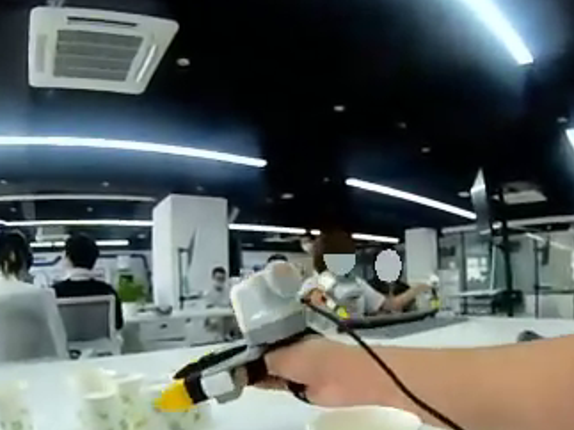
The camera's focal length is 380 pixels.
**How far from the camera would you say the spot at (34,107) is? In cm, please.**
306.0 centimetres

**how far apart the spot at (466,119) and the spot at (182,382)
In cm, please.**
389.7 centimetres

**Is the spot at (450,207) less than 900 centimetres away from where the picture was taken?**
yes

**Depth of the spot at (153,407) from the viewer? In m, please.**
0.388 metres

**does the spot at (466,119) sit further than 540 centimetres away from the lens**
no

